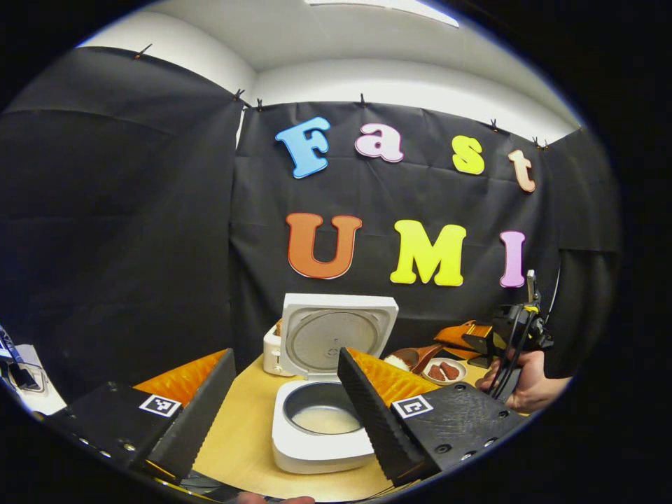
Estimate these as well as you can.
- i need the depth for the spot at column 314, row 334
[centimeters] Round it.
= 40
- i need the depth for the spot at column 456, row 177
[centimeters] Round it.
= 85
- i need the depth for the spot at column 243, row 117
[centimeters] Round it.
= 87
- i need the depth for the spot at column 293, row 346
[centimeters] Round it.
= 40
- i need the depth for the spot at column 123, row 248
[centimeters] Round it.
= 43
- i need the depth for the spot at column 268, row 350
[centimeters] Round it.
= 59
